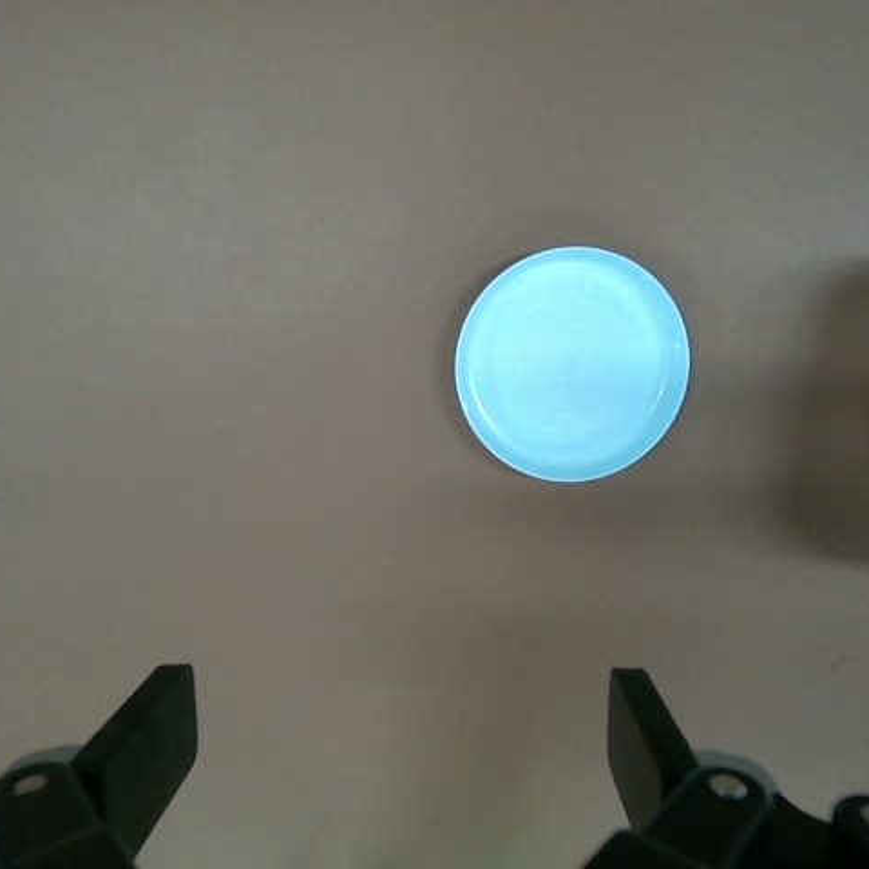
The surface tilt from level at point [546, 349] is 1°.
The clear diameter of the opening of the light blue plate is 7 in.
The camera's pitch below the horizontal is 80°.
